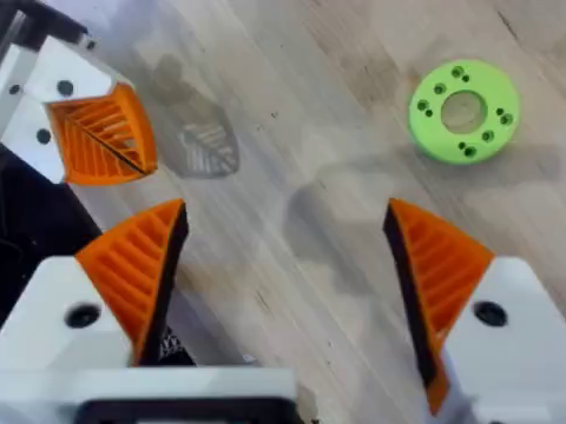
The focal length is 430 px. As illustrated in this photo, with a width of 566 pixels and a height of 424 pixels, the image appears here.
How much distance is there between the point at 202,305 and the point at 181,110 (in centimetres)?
21.5

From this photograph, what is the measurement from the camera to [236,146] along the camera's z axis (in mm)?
448

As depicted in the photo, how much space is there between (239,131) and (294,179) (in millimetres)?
76

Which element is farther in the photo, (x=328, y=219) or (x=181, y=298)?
(x=181, y=298)

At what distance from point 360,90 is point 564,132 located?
183 millimetres

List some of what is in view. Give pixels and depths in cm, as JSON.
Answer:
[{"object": "green disc", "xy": [462, 108], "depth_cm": 39.4}]

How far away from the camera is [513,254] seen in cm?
40.4

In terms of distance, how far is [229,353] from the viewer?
1.578 feet

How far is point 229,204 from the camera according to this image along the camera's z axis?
0.458 m

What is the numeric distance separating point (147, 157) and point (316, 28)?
22.6cm

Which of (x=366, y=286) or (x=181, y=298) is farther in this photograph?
(x=181, y=298)

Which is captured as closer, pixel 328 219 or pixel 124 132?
pixel 124 132

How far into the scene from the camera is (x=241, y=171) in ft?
1.476

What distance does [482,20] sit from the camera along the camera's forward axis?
384 millimetres

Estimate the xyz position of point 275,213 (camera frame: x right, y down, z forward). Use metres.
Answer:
(-0.008, 0.002, 0.448)

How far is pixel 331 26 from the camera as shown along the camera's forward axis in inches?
16.23

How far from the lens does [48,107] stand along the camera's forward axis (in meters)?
0.287

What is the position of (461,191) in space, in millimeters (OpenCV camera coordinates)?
(167, -19, 406)
